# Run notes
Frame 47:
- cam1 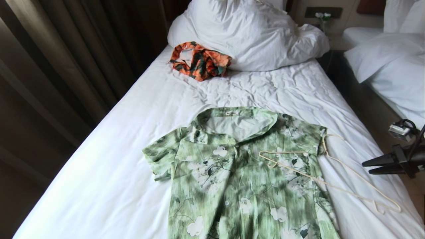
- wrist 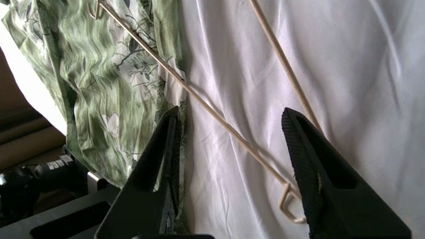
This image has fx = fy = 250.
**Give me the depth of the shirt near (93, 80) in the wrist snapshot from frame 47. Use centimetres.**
35.5

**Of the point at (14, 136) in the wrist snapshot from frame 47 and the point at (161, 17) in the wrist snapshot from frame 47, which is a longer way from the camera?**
point at (14, 136) in the wrist snapshot from frame 47

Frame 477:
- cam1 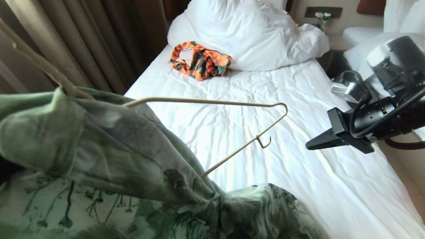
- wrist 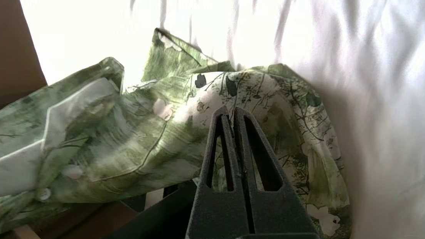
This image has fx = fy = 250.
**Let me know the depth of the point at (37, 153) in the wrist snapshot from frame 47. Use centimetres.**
141.5

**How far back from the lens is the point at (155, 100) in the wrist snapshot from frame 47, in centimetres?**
28.4

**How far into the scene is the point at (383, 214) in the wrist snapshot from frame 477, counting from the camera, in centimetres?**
28.9

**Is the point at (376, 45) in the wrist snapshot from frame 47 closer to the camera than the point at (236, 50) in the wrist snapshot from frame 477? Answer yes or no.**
yes

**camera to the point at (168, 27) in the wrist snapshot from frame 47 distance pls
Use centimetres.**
21.1

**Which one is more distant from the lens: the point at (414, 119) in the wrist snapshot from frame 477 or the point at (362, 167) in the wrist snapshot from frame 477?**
point at (362, 167) in the wrist snapshot from frame 477

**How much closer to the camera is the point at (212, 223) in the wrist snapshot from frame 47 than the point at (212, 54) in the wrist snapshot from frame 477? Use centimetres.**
5.7

